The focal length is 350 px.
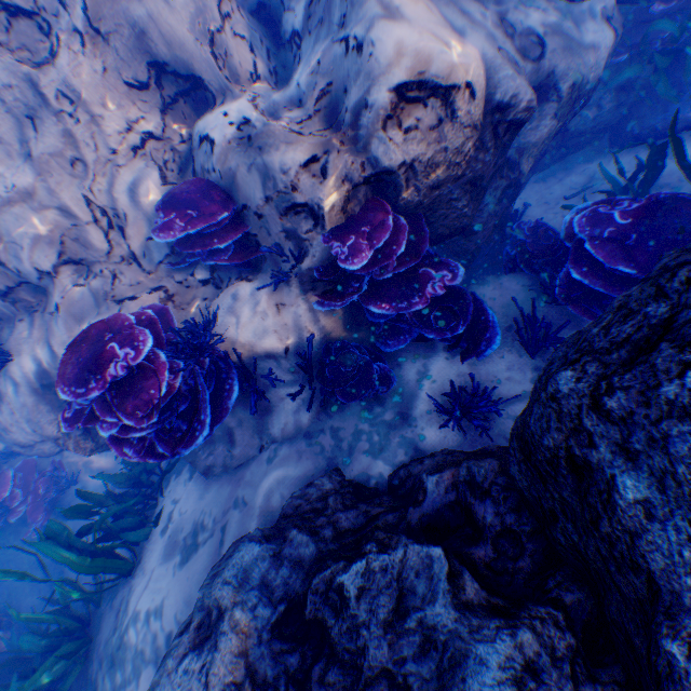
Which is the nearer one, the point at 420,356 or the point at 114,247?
the point at 420,356

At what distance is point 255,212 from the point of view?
11.9 ft

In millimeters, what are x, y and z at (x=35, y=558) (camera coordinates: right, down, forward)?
(-5454, 3747, 6070)

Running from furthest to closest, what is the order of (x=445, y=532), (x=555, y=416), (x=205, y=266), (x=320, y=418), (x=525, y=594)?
(x=205, y=266)
(x=320, y=418)
(x=445, y=532)
(x=525, y=594)
(x=555, y=416)

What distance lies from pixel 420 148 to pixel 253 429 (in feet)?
11.0

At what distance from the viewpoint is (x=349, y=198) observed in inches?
135

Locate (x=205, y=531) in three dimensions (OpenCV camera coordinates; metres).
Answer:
(-1.44, 1.92, 3.57)

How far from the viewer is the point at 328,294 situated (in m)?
3.81

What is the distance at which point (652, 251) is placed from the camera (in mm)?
3084

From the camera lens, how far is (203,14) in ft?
12.8

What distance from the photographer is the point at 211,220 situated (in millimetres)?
3717

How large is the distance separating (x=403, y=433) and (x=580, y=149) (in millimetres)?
6609

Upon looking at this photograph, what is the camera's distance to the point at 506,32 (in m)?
4.01

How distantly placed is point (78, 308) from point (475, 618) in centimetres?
507

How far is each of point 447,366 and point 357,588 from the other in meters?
2.28

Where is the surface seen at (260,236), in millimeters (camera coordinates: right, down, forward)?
(-946, -1211, 3857)

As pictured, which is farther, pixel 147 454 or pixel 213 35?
pixel 213 35

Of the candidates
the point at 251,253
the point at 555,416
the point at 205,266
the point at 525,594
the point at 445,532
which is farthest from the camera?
the point at 205,266

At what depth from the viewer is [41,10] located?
3785 mm

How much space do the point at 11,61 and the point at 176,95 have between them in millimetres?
1579

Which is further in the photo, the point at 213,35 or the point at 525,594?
the point at 213,35

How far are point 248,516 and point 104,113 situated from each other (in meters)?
4.78

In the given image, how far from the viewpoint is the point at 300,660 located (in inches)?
87.6
